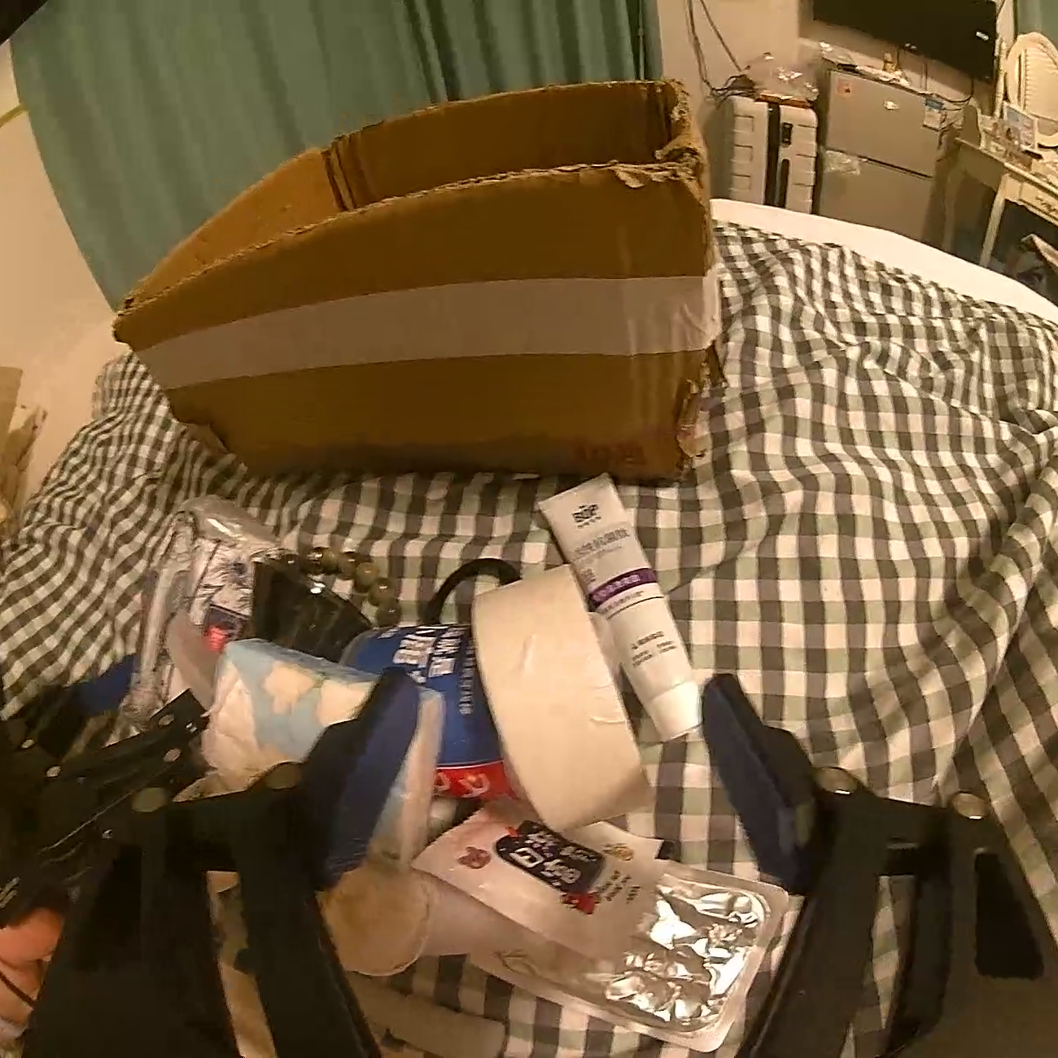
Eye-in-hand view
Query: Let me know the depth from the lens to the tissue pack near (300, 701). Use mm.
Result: 121
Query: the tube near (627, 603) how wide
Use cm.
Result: 2.4
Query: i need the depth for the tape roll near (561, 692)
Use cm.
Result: 11.4
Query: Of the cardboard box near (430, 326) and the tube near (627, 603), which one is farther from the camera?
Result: tube
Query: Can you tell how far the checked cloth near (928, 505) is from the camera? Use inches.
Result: 7.7
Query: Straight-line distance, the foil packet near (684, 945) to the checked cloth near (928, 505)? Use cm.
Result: 21.6
